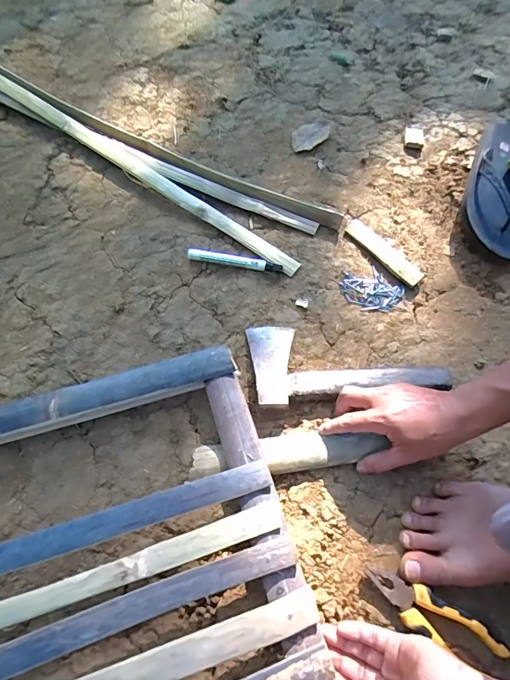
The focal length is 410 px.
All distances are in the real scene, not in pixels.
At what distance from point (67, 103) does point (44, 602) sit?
79.6 centimetres

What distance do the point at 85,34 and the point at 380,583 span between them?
1.139 meters

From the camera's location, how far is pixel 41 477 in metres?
0.507

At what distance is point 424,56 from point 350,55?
166mm

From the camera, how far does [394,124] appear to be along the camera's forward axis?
78.5 centimetres

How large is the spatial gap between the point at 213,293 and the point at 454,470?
39.8 centimetres

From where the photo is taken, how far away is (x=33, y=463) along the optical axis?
20.14 inches

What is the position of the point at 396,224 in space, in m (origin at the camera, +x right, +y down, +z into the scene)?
(0.235, -0.192, 0.687)

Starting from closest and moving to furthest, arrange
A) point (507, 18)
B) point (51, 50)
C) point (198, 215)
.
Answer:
point (198, 215), point (51, 50), point (507, 18)

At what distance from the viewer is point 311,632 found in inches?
16.63

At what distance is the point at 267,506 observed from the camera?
462 mm

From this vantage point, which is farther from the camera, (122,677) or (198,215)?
(198,215)

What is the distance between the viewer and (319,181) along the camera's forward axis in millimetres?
722

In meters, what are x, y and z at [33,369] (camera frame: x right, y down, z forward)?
(-0.295, 0.039, 0.552)

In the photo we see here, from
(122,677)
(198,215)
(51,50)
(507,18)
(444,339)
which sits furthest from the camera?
(507,18)

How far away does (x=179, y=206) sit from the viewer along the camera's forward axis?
0.678m

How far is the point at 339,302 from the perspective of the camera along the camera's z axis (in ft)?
2.016

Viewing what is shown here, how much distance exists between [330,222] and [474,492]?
43.1 cm

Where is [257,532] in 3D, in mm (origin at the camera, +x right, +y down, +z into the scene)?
(2, 209, 450)

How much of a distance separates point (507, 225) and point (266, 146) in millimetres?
428

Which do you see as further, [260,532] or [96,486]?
[96,486]

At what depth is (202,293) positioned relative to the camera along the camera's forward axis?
0.616m

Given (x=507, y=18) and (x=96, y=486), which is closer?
(x=96, y=486)
